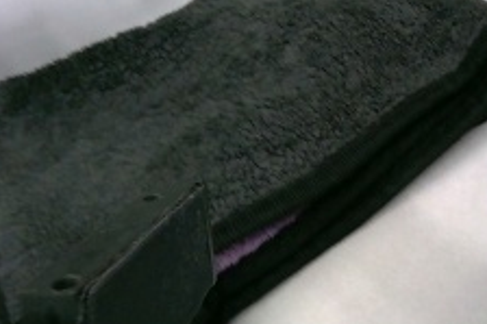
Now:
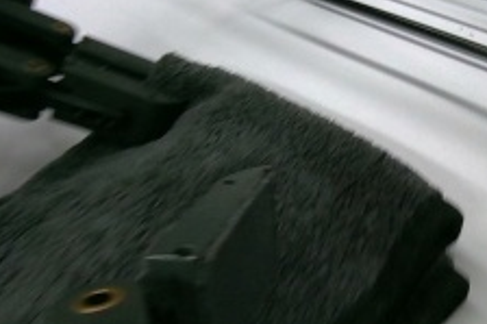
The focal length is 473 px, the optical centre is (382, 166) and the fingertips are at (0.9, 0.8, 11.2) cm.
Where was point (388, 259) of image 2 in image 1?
[468, 52]
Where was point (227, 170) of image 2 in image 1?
[348, 1]
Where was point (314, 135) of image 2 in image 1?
out of view
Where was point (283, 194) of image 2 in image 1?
[390, 16]
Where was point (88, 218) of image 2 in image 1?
[244, 23]
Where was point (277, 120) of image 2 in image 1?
out of view
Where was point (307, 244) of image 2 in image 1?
[406, 46]
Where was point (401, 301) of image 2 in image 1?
[472, 82]
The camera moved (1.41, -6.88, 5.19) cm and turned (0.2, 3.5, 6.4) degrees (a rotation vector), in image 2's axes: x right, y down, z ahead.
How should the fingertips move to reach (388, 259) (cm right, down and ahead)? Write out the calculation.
Same point in image 1: (468, 52)
Lens distortion: small
Without the rotation = (468, 52) rotated by (-0.2, -3.5, -6.4) degrees = (425, 47)
Parallax in y = 47 - 259 = -212 px
Pixels from centre = 47 - 166 = -119 px
Depth = (focal length * move down - pixels from centre * move ahead) / parallax = (473 * (-6.88) - (-119) * 5.19) / (-212) = (-3254.24 - (-617.61)) / (-212) = -2636.63 / (-212) = 12.4 cm
Right of the camera = (x - centre x) * depth / focal length = (388 - 382) * 12.4 / 473 = 0.2 cm
Down from the camera = (y - centre y) * depth / focal length = (259 - 166) * 12.4 / 473 = 2.4 cm
Offset = (right, down, depth) - fingertips = (0.2, 2.4, 12.4) - (0.9, 0.8, 11.2) = (-0.7, 1.6, 1.2) cm
Between the fingers? no
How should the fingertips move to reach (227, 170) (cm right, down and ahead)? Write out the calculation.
Same point in image 1: (348, 1)
Lens distortion: small
Without the rotation = (348, 1) rotated by (-0.2, -3.5, -6.4) degrees = (301, 8)
Parallax in y = 8 - 170 = -162 px
Pixels from centre = 8 - 166 = -158 px
Depth = (focal length * move down - pixels from centre * move ahead) / parallax = (473 * (-6.88) - (-158) * 5.19) / (-162) = (-3254.24 - (-820.02)) / (-162) = -2434.22 / (-162) = 15.0 cm
Right of the camera = (x - centre x) * depth / focal length = (227 - 382) * 15.0 / 473 = -4.9 cm
Down from the camera = (y - centre y) * depth / focal length = (170 - 166) * 15.0 / 473 = 0.1 cm
Offset = (right, down, depth) - fingertips = (-4.9, 0.1, 15.0) - (0.9, 0.8, 11.2) = (-5.8, -0.7, 3.8) cm
Between the fingers? no
